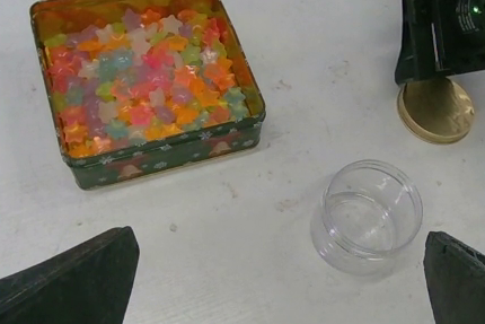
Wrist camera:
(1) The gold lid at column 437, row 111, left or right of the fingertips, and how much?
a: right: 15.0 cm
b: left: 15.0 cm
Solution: a: right: 15.0 cm
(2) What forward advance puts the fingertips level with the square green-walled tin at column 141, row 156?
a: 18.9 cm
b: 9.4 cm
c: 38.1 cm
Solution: a: 18.9 cm
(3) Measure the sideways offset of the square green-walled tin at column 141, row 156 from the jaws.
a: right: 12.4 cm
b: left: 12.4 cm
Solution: b: left: 12.4 cm
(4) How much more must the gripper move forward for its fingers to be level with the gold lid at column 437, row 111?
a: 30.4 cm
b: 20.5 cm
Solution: a: 30.4 cm
